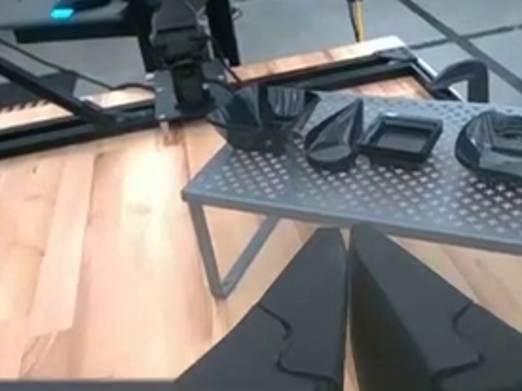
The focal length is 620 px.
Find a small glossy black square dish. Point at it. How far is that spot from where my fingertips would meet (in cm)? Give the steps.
Where the fingertips would meet: at (349, 251), depth ≈ 10.9 cm
Small glossy black square dish: at (401, 135), depth ≈ 56.3 cm
Ahead = object depth − fingertip depth = 56.3 − 10.9 = 45.4 cm
Right of the fingertips ≈ 9.2 cm
Down from the fingertips ≈ -2.8 cm
Straight-line distance = √(ahead² + right² + down²) = √(45.4² + 9.2² + (-2.8)²) = 46.4 cm
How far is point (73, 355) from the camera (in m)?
0.59
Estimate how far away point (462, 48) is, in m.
3.09
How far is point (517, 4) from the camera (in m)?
3.52
